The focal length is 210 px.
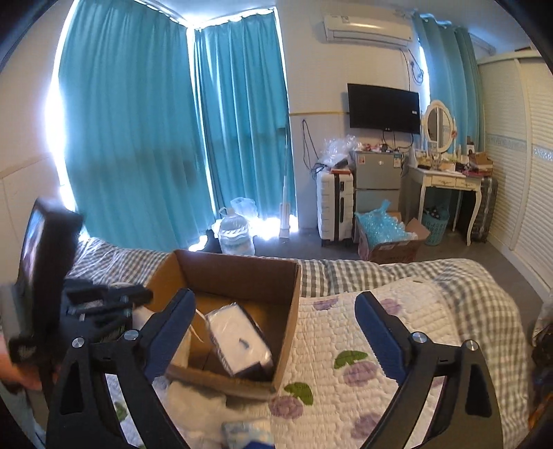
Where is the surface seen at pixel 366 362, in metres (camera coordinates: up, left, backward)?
(-0.187, -0.131, -0.245)

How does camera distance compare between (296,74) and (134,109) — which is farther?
(296,74)

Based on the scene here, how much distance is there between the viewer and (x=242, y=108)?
1821mm

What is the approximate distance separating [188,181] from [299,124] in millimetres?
1144

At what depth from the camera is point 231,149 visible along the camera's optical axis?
6.609 ft

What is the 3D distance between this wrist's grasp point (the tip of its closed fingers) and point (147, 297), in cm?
17.3

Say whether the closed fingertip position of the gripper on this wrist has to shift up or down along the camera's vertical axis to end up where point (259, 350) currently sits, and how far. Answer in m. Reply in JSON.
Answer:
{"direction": "down", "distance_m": 0.081}

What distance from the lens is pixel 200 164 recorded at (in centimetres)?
196.8

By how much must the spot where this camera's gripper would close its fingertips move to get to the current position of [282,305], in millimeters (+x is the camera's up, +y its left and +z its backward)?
(-92, -11, -232)

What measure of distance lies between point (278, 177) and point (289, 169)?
133 millimetres

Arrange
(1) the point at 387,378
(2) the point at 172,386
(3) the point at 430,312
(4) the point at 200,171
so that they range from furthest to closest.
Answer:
(4) the point at 200,171 → (3) the point at 430,312 → (1) the point at 387,378 → (2) the point at 172,386

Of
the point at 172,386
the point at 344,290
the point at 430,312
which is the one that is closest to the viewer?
the point at 172,386

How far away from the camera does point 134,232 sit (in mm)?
1192

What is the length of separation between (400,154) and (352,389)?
169.7cm

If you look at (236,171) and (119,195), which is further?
(236,171)

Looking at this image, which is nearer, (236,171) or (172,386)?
(172,386)

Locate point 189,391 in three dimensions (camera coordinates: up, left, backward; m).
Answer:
(-0.193, 0.105, -0.188)

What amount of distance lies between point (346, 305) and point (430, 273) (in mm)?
218

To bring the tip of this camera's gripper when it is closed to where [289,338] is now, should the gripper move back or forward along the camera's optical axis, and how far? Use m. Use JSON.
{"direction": "forward", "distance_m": 0.096}

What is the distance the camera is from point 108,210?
38.28 inches

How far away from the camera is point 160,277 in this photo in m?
0.300

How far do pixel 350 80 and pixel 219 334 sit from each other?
6.842 ft

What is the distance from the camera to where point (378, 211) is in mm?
1356

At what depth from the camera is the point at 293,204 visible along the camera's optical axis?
2159 mm

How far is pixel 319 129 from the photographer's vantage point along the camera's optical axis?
175.5 cm

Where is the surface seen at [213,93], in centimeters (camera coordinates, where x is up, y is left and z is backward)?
(141.0, 63.0, -176.2)

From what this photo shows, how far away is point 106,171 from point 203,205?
1146 millimetres
